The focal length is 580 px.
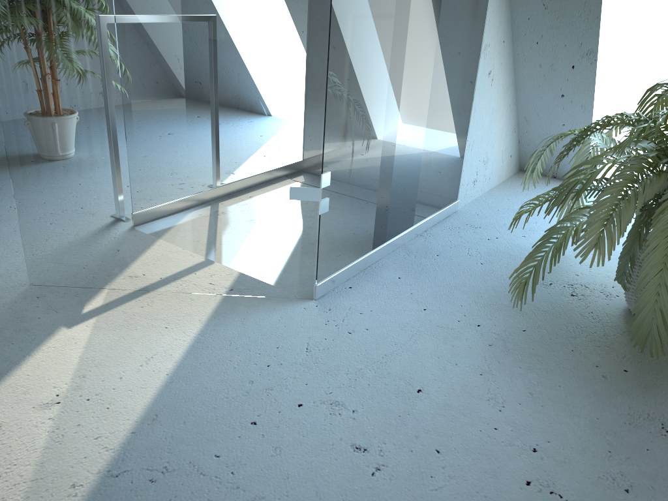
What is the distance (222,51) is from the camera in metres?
1.71

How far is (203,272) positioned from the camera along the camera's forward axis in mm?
2018

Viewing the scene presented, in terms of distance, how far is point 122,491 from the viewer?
126 cm

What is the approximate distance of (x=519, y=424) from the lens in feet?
5.02

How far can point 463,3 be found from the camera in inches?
93.5

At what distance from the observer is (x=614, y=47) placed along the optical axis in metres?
3.05

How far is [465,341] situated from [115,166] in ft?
4.14

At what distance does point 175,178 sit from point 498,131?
6.48 ft

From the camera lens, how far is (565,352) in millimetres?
1854

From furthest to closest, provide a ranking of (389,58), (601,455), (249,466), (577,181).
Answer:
(389,58) > (577,181) > (601,455) > (249,466)

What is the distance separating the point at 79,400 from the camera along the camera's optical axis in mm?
1513

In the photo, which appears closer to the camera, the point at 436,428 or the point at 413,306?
the point at 436,428

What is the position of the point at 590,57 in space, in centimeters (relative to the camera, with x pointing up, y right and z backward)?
(94, 125, -281)

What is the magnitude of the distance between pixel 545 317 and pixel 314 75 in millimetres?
1155

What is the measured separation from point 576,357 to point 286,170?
3.60 ft

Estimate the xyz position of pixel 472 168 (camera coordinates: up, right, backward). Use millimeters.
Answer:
(427, 724, -3020)

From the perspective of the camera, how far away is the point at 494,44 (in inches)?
109

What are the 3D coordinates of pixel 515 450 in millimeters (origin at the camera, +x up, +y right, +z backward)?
(-498, 452, -1441)

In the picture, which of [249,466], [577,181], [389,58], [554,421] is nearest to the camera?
[249,466]

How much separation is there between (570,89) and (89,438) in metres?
2.78

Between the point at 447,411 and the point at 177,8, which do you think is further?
the point at 177,8

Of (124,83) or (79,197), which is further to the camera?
(79,197)

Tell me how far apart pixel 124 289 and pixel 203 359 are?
524 mm
